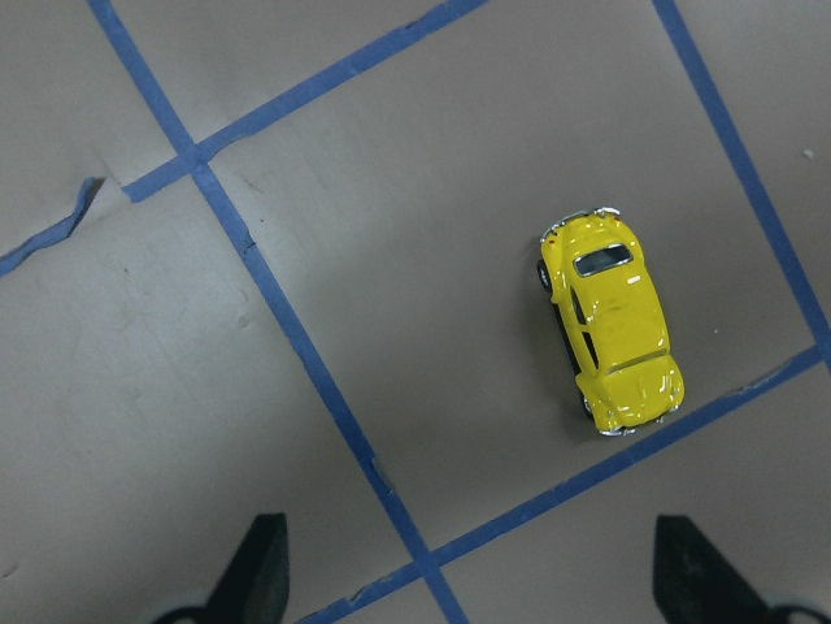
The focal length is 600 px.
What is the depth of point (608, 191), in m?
0.277
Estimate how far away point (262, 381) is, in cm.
27.8
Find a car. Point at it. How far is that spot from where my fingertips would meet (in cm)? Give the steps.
Where the fingertips would meet: at (465, 530), depth ≈ 16.0 cm
Car: at (592, 272), depth ≈ 27.3 cm
Ahead = object depth - fingertip depth = 27.3 - 16.0 = 11.3 cm
Right of the fingertips ≈ 6.6 cm
Down from the fingertips ≈ -7.7 cm
Distance = √(ahead² + right² + down²) = √(11.3² + 6.6² + (-7.7)²) = 15.2 cm
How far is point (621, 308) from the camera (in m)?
0.275
